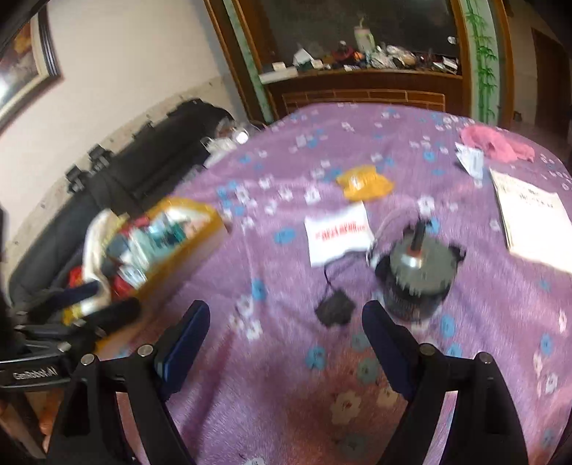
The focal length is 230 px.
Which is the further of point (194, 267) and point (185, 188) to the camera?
point (185, 188)

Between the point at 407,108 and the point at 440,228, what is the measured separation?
477 mm

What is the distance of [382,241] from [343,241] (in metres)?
0.043

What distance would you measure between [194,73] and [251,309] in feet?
5.954

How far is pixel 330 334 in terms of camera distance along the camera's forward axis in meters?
0.177

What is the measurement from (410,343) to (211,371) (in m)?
0.181

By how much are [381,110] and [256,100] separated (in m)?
1.343

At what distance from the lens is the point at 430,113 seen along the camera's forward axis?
0.462 metres

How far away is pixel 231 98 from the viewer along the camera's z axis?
162.2 centimetres

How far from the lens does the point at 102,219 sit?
0.786 ft

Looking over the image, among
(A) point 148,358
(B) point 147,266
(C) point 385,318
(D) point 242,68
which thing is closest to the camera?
(A) point 148,358

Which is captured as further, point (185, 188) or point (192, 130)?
point (192, 130)

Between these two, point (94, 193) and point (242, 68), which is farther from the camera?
point (242, 68)

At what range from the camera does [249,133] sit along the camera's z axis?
3.660ft

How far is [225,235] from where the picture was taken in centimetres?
30.8

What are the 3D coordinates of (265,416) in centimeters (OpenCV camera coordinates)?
(-1.7, 14.5, 13.5)

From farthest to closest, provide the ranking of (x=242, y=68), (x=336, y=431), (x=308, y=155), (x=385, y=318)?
1. (x=242, y=68)
2. (x=308, y=155)
3. (x=336, y=431)
4. (x=385, y=318)

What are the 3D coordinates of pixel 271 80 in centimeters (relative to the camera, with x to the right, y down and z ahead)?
(-9.4, -96.8, 119.6)

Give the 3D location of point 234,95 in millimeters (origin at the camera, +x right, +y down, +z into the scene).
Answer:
(-426, -1146, 1604)

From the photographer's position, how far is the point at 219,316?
220 millimetres

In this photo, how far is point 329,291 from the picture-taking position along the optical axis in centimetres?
21.1

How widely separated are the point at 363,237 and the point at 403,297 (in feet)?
0.319

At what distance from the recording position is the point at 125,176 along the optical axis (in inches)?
38.04
